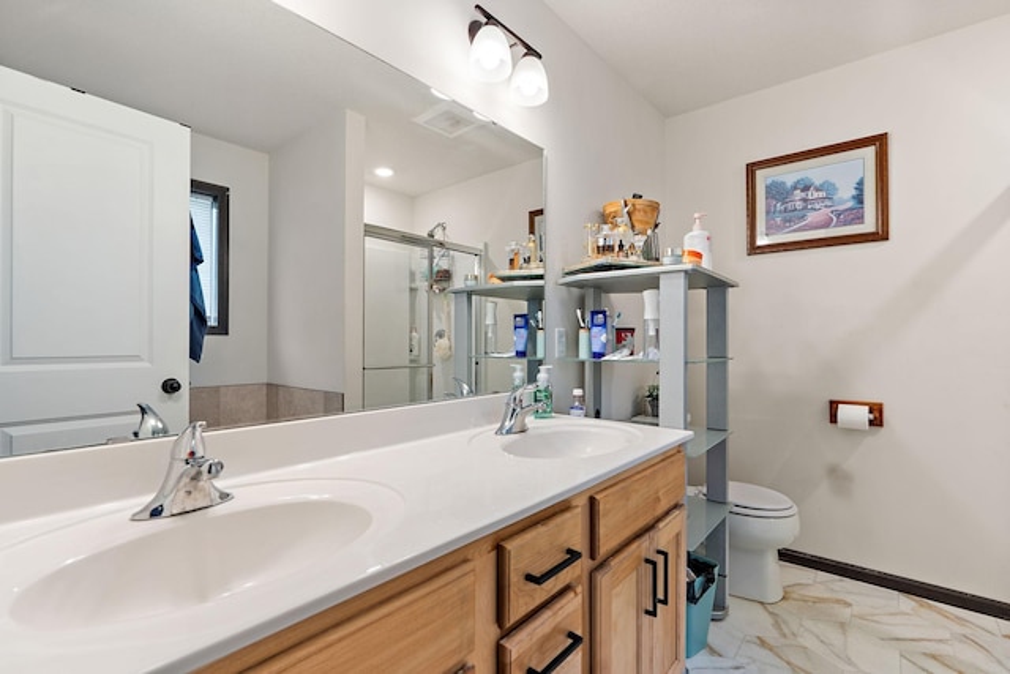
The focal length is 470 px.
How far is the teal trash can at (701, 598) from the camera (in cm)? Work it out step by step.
Edges: (697, 553), (694, 656)
Real size: about 37.1 cm
Size in the image = sqrt((697 - 694)^2 + (656 - 553)^2) = 103 px
Distance from the camera = focal length * real size / size in the image = 470 * 37.1 / 103 = 169.3 cm
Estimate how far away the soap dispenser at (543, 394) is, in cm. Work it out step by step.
Edges: (544, 364), (544, 418)
Real size: about 18.1 cm
Size in the image = 418 - 364 = 54 px
Distance from the camera = focal length * real size / size in the image = 470 * 18.1 / 54 = 157.5 cm
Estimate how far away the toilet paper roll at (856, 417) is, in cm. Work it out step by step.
Edges: (836, 417), (871, 417)
Real size: about 15.7 cm
Size in the image = 871 - 836 = 35 px
Distance from the camera = focal length * real size / size in the image = 470 * 15.7 / 35 = 210.8 cm
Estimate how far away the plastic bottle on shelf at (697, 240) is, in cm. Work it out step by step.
Edges: (700, 212), (704, 267)
Real size: about 21.0 cm
Size in the image = sqrt((704 - 700)^2 + (267 - 212)^2) = 55 px
Distance from the camera = focal length * real size / size in the image = 470 * 21.0 / 55 = 179.5 cm
